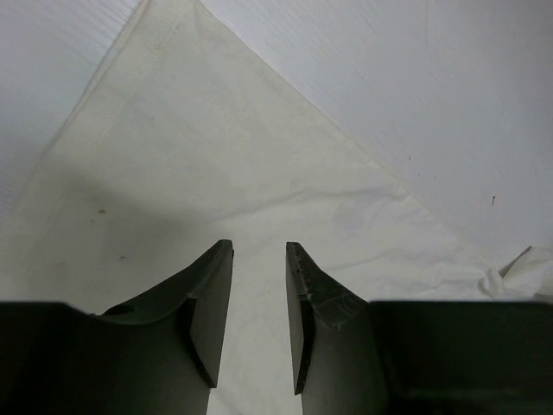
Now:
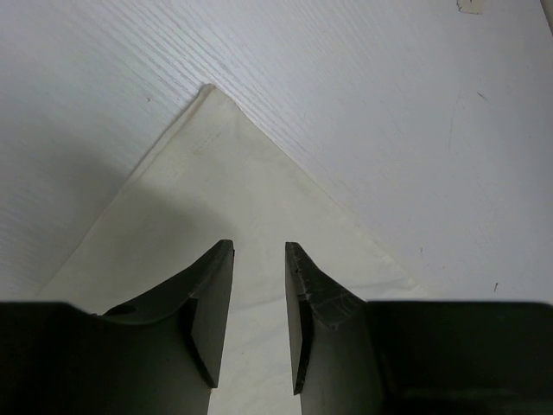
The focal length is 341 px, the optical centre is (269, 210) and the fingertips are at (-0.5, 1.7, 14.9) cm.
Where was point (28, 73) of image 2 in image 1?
out of view
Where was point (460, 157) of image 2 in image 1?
[439, 57]
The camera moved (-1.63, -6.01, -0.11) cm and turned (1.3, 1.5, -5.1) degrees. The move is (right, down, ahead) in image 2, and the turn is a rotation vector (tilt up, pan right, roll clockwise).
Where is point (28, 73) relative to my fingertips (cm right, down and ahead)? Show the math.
Match in image 1: out of view, so can't triangulate
Depth by eye: about 15.1 cm
Right of the camera: about -10.9 cm
Down from the camera: about -6.2 cm
Offset = (right, down, depth) - fingertips = (-10.9, -6.2, 15.1) - (-0.5, 1.7, 14.9) = (-10.4, -7.9, 0.2) cm
Between the fingers? no
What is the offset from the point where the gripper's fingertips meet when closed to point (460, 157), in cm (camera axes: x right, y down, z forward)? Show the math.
Match in image 1: (439, 57)
Lens distortion: small
Corrected for the turn = (439, 57) rotated by (-1.3, -1.5, 5.1) degrees = (439, 83)
Parallax in y = 83 - 157 = -74 px
Pixels from centre = 83 - 210 = -127 px
Depth = (focal length * move down - pixels from centre * move ahead) / parallax = (341 * (-6.01) - (-127) * (-0.11)) / (-74) = (-2049.41 - 13.97) / (-74) = -2063.38 / (-74) = 27.9 cm
Right of the camera: about 15.8 cm
Down from the camera: about -4.4 cm
Offset = (right, down, depth) - fingertips = (15.8, -4.4, 27.9) - (-0.5, 1.7, 14.9) = (16.3, -6.1, 13.0) cm
Between the fingers? no
